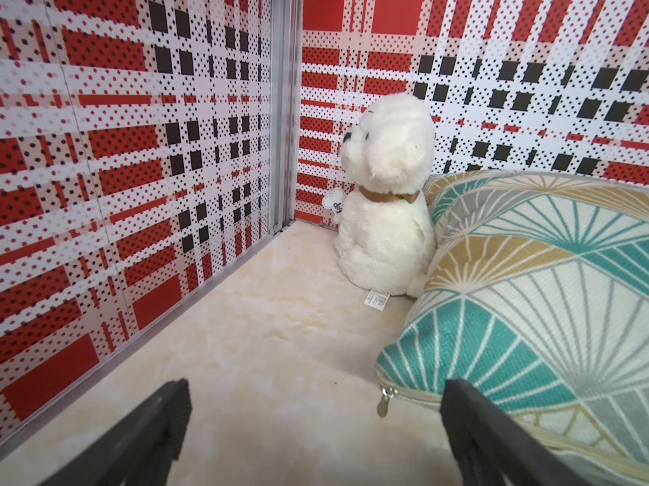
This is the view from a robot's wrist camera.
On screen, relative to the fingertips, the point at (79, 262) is higher.
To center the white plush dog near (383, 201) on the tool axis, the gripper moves 3.4 inches right and 0.9 inches down.
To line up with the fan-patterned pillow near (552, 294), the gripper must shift right.
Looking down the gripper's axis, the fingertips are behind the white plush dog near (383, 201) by 10.1 inches.
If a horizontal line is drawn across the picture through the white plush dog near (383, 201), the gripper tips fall below it.
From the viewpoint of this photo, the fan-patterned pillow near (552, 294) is 6.1 inches away.
